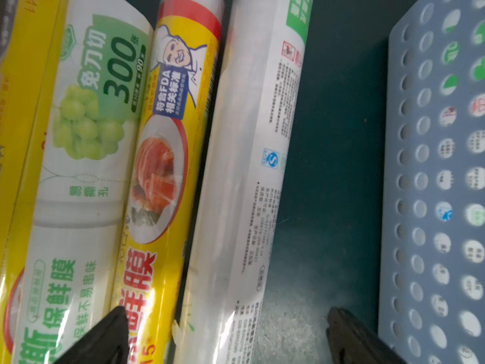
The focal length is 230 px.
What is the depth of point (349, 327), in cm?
8.3
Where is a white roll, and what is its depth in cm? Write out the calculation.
Pixel: (215, 332)
Edge pixels: (201, 193), (278, 207)
Span in the image = sqrt((278 - 201)**2 + (207 - 193)**2) = 78 px
Actual span ~ 4.3 cm
Distance from the camera = focal length * actual span / span in the image = 230 * 4.3 / 78 = 12.7 cm
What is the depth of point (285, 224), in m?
0.166
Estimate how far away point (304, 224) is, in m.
0.166
